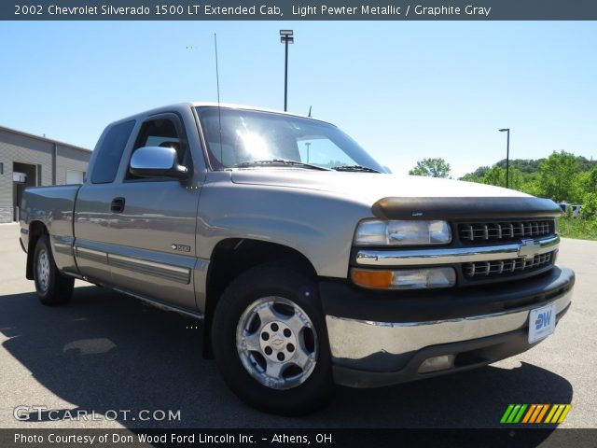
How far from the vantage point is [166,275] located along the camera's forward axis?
327 centimetres

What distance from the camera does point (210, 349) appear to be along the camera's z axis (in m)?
2.97

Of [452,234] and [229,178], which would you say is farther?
[229,178]

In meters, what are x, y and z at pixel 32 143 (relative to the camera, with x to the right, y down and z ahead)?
(-16.91, -5.12, 30.23)

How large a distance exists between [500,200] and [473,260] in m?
0.44

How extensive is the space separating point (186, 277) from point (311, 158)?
1.31 metres

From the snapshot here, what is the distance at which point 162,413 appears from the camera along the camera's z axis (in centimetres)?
264

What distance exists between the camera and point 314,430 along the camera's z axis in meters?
2.45

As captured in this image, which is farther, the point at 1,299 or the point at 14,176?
the point at 14,176

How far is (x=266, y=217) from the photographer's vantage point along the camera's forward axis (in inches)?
101

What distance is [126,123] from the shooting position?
14.2ft

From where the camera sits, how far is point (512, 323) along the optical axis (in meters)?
2.38

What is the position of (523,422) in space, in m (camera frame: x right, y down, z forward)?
(1.23, 1.08, 2.61)

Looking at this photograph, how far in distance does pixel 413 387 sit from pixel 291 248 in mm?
1289

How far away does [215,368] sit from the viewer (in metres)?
3.39

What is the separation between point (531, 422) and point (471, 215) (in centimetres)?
124

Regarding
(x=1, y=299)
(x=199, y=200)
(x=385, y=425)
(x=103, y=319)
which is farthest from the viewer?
(x=1, y=299)

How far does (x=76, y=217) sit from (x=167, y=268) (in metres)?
1.76

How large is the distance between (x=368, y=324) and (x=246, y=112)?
2.07 m

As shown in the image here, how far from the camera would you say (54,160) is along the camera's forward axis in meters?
32.3

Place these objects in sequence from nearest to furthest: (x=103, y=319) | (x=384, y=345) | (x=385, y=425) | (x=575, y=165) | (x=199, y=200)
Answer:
(x=384, y=345) → (x=385, y=425) → (x=199, y=200) → (x=103, y=319) → (x=575, y=165)

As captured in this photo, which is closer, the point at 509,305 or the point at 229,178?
the point at 509,305

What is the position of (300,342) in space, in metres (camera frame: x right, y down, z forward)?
(0.01, 0.61, 2.47)
